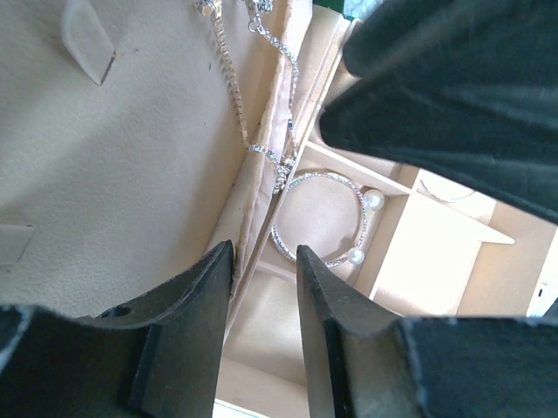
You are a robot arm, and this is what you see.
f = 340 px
Question: Judging from the image, how far is point (153, 105) from point (195, 312) in cm? Round it.
Answer: 6 cm

Question: What's the distance from my viewpoint to point (49, 171) in cm? Round it.
Answer: 7 cm

Question: camera distance: point (285, 377) less than point (496, 187)? Return a boolean.
Answer: False

Question: what is distance of point (496, 338) to the camera
Give it in cm. Round it.
Answer: 3 cm

Question: Estimate the distance from the camera to point (153, 105). Give it in cm. Round it.
Answer: 9 cm

Question: Between point (324, 23) and point (195, 312), which is at greater depth?
Answer: Point (324, 23)

Question: Kindly provide the distance between point (496, 187) and point (285, 377). Give it in cm. Round it.
Answer: 21 cm

